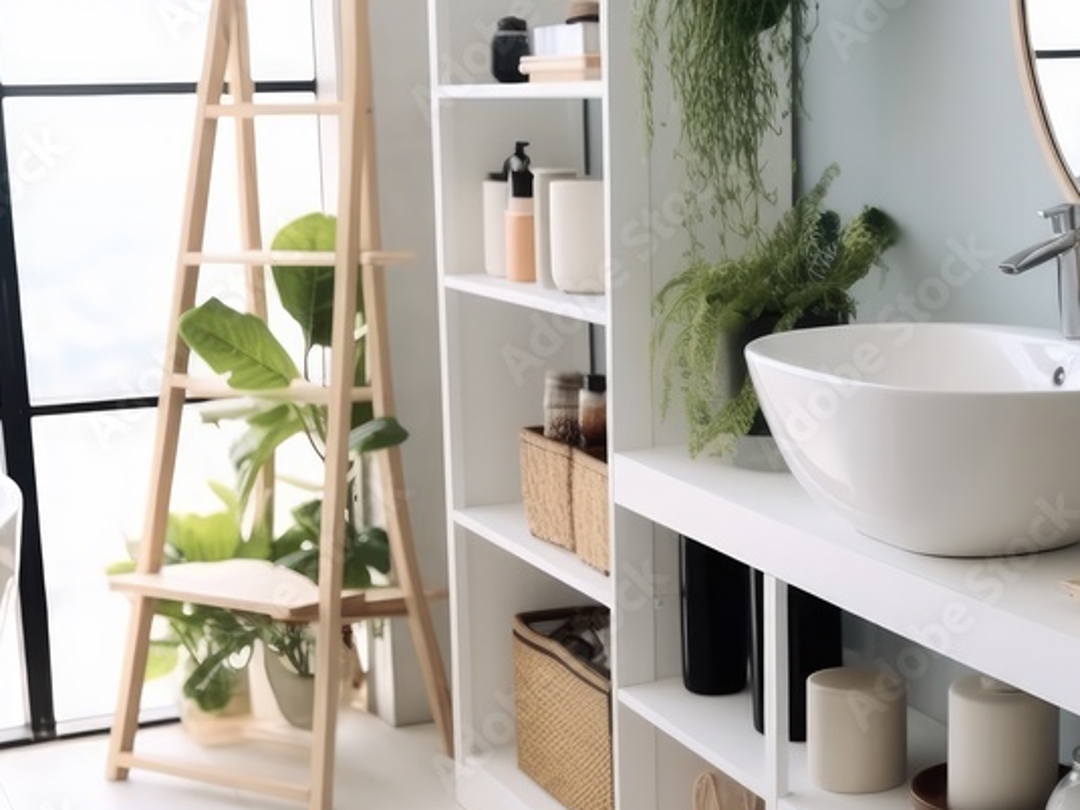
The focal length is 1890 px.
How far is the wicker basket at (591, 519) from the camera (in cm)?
306.8
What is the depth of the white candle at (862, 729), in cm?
245.7
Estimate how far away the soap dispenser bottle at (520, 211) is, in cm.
323.6
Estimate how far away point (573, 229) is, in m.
3.027
